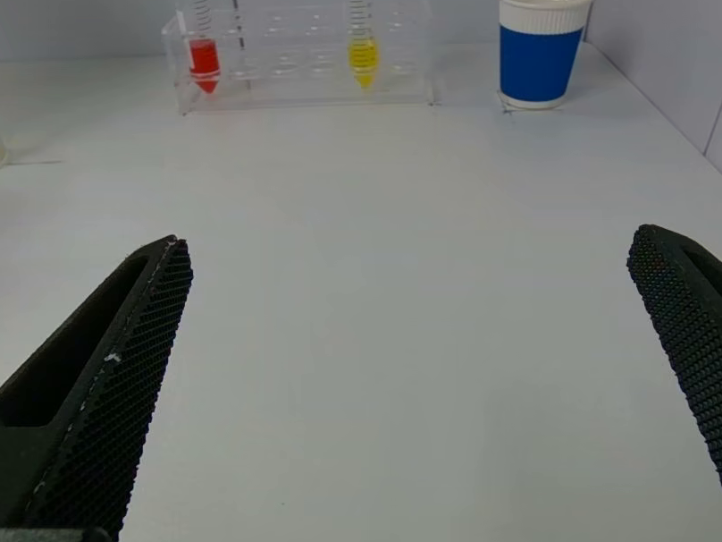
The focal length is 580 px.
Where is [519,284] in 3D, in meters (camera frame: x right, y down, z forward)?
(0.090, 0.008, 0.331)

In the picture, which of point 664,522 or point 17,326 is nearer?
point 664,522

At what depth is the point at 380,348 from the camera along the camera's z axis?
0.30 meters

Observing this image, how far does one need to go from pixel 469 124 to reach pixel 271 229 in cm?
21.3

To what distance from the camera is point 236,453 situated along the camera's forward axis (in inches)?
9.87

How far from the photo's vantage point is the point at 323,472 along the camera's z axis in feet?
0.79

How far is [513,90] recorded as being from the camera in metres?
0.51

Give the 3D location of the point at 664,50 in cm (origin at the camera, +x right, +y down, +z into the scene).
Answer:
(26.1, -18.9, 49.6)

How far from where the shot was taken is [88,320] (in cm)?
9.8

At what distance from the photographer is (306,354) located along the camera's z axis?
0.968ft

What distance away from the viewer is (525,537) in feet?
0.71

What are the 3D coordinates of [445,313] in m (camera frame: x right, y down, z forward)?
(0.046, 0.023, 0.315)

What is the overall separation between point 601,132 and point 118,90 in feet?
1.54

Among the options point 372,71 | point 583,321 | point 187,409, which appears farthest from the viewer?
point 372,71

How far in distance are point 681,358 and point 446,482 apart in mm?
150

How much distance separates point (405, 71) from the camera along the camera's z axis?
566 mm

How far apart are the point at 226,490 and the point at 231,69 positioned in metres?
0.47

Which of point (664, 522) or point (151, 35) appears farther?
point (151, 35)

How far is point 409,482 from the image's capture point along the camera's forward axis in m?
0.24

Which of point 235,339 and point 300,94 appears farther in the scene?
point 300,94

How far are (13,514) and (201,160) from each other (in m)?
0.43

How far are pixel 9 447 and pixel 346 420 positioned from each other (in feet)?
0.65

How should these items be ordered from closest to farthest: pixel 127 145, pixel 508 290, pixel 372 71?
pixel 508 290 → pixel 127 145 → pixel 372 71
